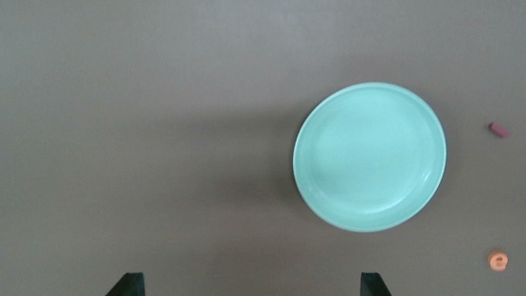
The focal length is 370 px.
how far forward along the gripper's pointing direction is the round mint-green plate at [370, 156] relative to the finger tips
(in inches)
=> 12.9 inches
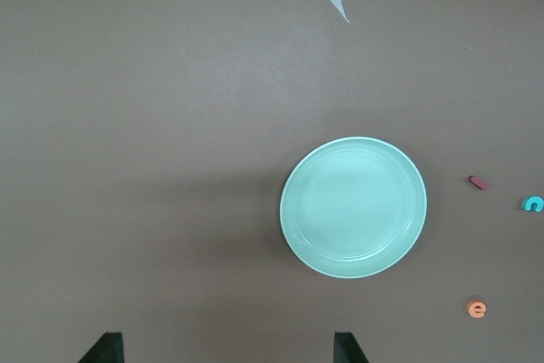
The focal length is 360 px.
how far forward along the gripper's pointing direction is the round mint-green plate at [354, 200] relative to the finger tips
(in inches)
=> 13.2 inches
